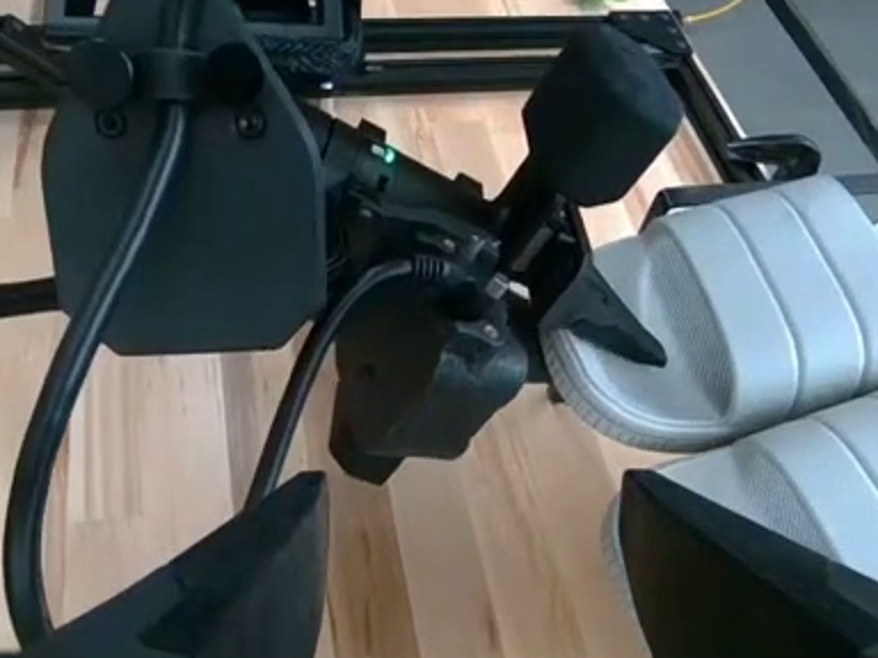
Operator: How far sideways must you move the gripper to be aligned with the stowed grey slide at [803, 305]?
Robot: Right: 0.128 meters.
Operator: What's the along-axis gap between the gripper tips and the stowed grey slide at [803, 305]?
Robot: 0.159 meters.
